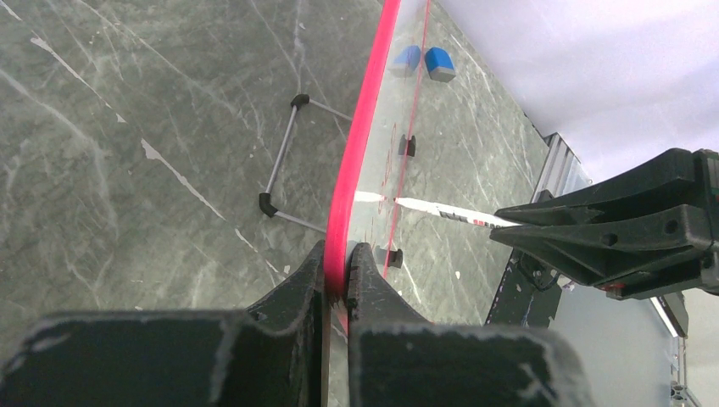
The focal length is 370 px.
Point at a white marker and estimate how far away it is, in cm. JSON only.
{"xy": [463, 215], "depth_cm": 27.5}
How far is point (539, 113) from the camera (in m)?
0.783
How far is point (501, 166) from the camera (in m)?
0.629
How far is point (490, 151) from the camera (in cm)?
62.3
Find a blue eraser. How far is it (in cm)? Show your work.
Location: (437, 61)
Edges: (434, 48), (445, 81)
Apparent size = sqrt((445 - 434)^2 + (81 - 48)^2) = 35 px
Physical size: about 5.6 cm
Depth = focal length * physical size / apparent size = 370 * 5.6 / 35 = 59.2 cm
